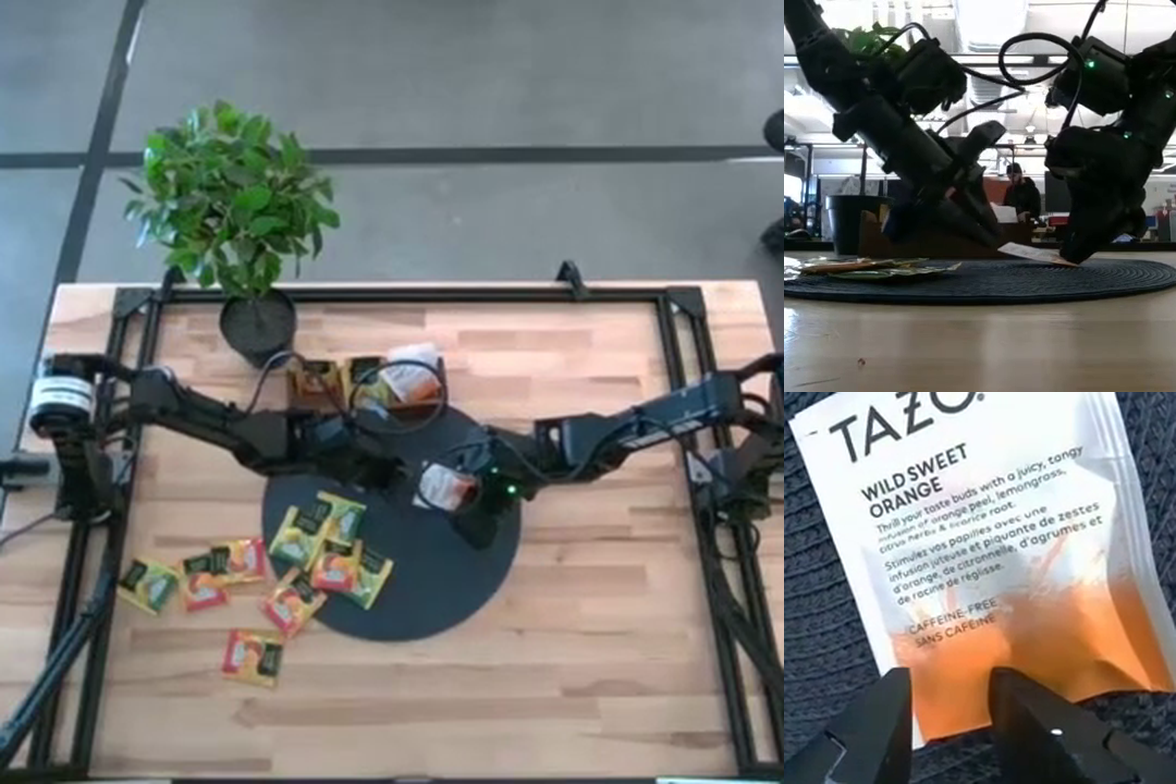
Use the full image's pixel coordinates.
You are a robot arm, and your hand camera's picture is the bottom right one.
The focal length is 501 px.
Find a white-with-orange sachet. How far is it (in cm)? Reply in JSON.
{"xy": [988, 530], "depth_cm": 10.9}
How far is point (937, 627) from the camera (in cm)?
11.2
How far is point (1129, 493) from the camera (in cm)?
10.2
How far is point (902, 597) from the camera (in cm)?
11.6
